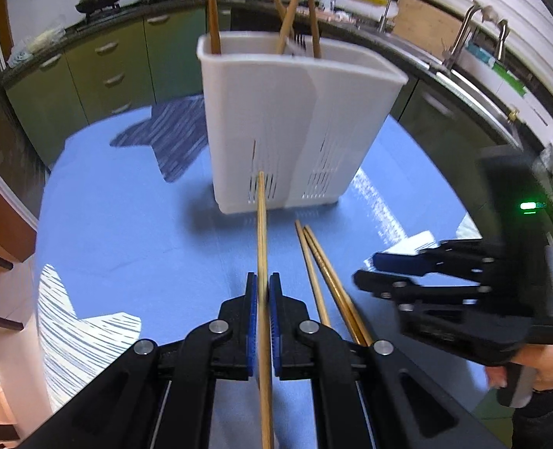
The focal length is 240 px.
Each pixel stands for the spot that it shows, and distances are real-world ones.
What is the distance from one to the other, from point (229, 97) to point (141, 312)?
18.2cm

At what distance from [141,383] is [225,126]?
14.2 cm

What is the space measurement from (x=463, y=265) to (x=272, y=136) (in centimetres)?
17.5

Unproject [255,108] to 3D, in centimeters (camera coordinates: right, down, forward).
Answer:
(-1.2, -7.0, 13.2)

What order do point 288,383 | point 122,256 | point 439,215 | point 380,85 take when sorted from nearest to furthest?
point 380,85
point 288,383
point 122,256
point 439,215

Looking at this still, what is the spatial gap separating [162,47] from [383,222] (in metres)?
1.511

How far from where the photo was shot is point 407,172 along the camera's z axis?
31.8cm

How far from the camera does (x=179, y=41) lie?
1.047 meters

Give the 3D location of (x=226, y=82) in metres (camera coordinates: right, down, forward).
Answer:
(-0.026, -0.078, 0.112)

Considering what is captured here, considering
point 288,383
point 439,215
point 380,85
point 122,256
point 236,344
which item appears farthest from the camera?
point 439,215

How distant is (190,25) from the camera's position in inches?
39.21

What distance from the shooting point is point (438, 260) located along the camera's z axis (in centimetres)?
16.1

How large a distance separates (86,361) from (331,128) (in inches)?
11.21

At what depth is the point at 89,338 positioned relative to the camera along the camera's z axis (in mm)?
147

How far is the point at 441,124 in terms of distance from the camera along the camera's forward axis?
0.556 meters

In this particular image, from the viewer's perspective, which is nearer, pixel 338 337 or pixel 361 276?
pixel 338 337

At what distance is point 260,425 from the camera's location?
0.139 metres

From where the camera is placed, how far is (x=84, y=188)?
226 mm

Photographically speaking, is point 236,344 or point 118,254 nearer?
point 236,344

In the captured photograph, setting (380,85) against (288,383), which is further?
(288,383)

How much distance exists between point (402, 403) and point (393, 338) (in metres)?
0.182

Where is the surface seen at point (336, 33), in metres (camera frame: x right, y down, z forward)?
(0.224, -0.668, 0.624)

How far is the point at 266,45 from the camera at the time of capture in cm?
14.2
